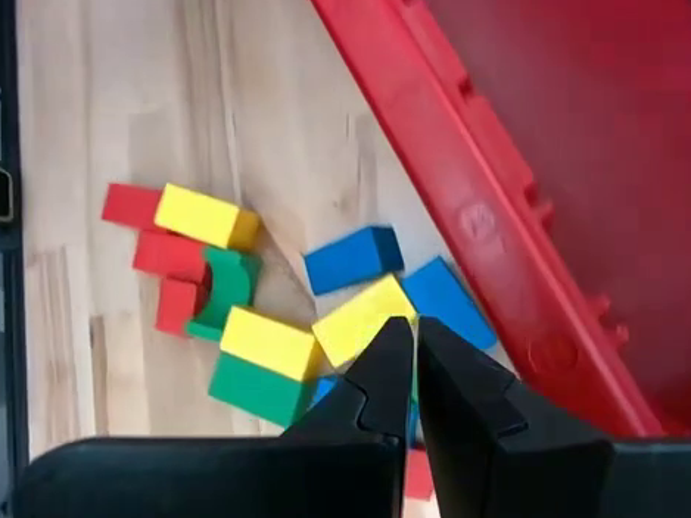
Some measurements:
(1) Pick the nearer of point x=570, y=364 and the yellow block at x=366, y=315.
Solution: Point x=570, y=364
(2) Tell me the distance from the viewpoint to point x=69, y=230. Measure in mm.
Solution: 403 millimetres
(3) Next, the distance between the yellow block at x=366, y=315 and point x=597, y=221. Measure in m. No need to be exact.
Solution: 0.15 metres
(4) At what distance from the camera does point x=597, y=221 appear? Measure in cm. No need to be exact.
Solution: 27 centimetres
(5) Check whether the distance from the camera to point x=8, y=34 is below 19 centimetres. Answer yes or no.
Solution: No
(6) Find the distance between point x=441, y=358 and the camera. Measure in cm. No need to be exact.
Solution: 8 centimetres
